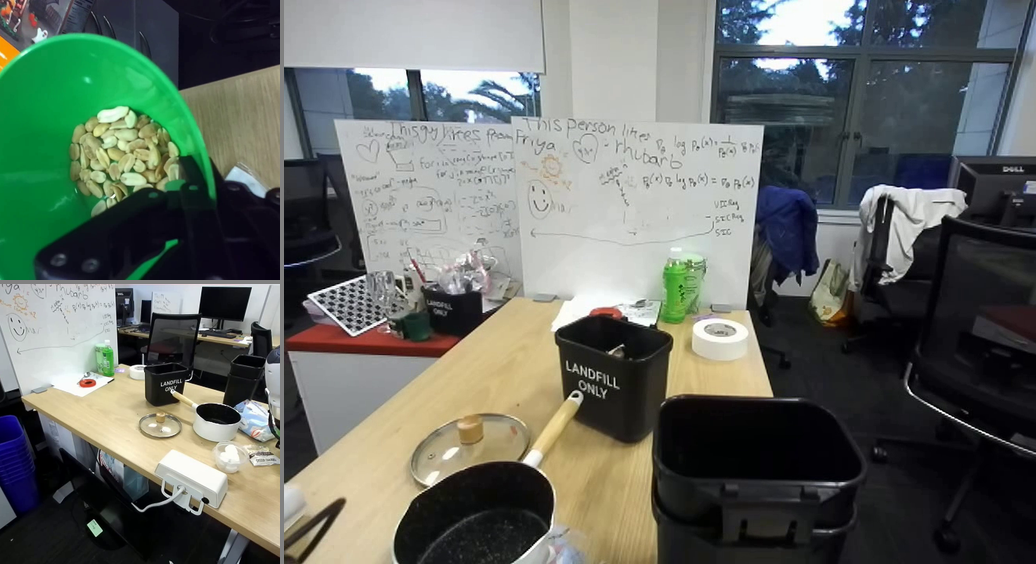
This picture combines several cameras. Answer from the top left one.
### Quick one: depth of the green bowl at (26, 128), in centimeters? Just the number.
20.9

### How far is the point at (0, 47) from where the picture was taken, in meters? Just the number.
0.569

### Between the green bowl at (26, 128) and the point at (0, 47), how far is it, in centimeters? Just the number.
44.3

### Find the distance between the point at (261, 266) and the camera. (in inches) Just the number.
3.3

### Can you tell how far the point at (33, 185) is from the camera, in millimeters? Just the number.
226

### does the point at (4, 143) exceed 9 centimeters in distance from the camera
yes

